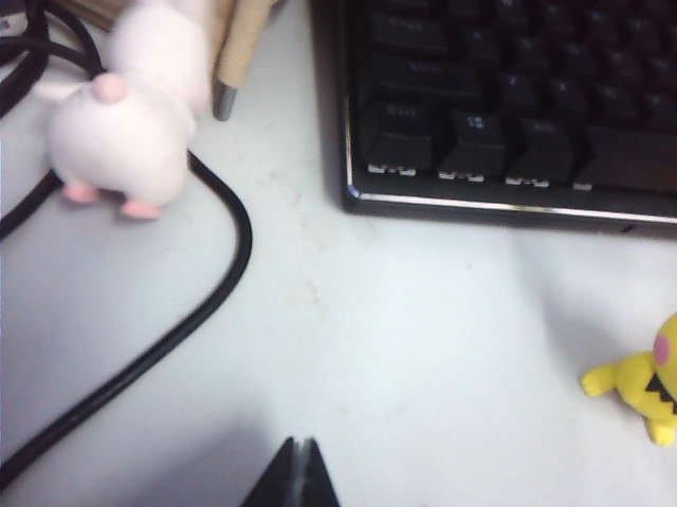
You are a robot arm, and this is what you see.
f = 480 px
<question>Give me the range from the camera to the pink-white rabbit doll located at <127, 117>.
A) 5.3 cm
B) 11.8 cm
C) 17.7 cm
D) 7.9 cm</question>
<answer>B) 11.8 cm</answer>
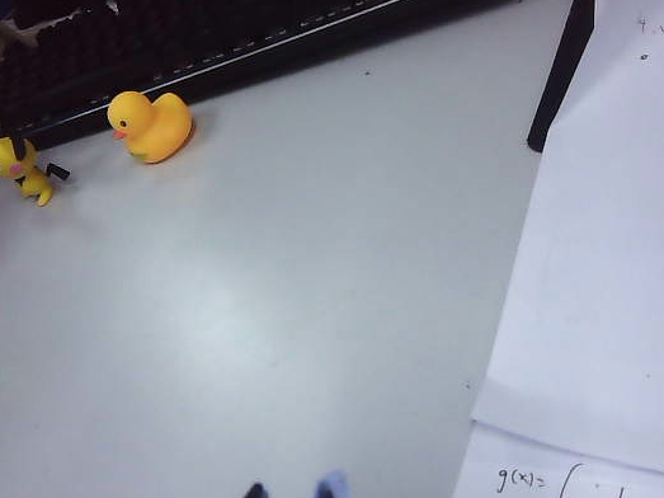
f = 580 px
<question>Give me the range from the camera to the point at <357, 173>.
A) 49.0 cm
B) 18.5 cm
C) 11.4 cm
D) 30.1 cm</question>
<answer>D) 30.1 cm</answer>
